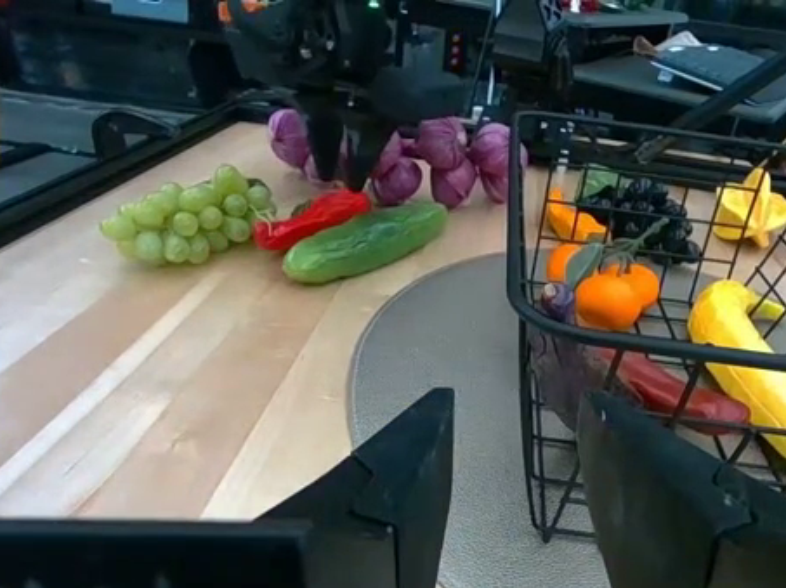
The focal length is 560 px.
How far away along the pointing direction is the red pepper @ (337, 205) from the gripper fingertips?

36.5 cm

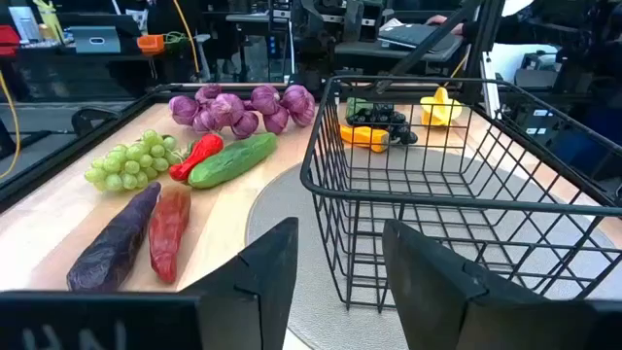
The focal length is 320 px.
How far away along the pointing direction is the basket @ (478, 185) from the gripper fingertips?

30.9 cm

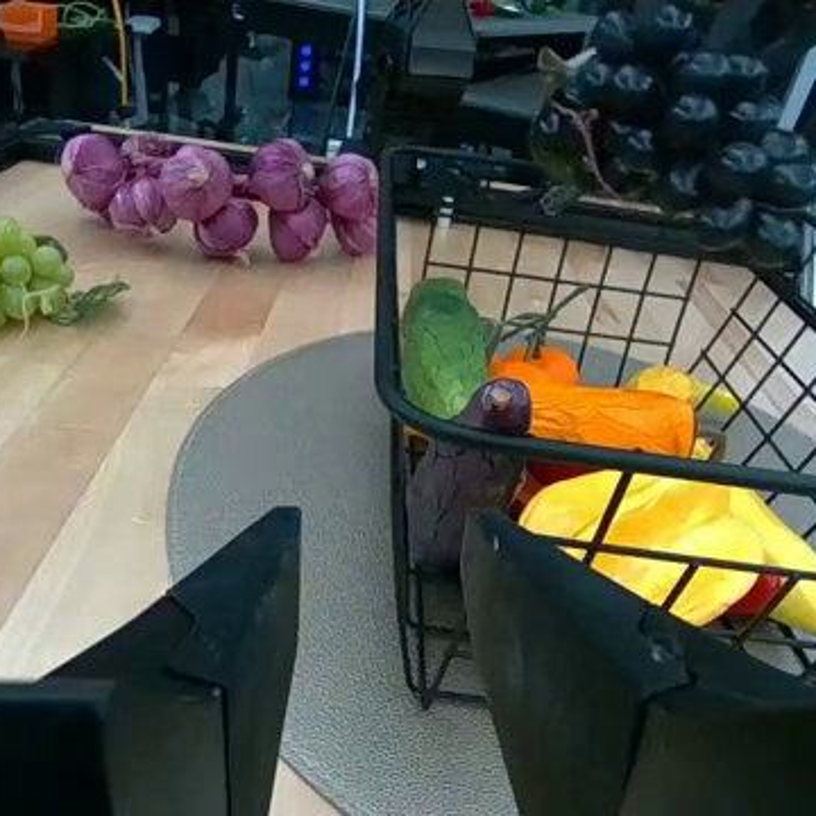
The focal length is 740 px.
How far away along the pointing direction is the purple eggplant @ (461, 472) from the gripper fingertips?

14.2 cm

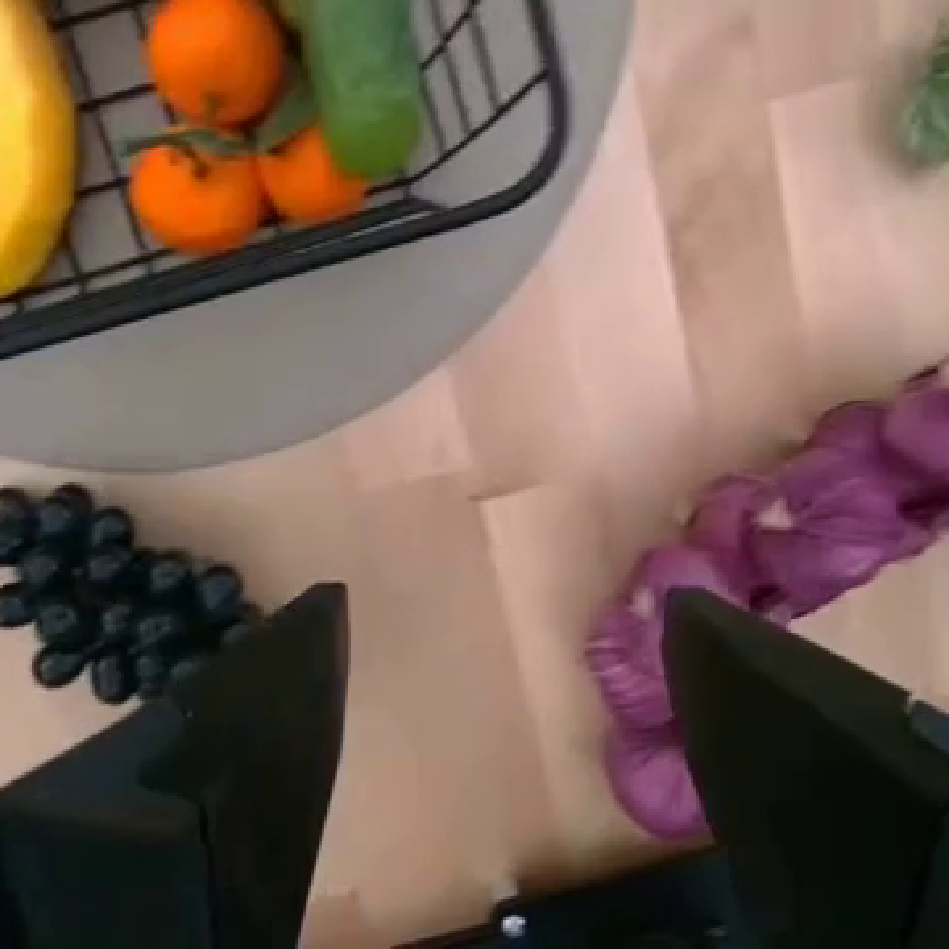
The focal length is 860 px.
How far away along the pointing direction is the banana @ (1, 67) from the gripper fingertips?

20.4 cm

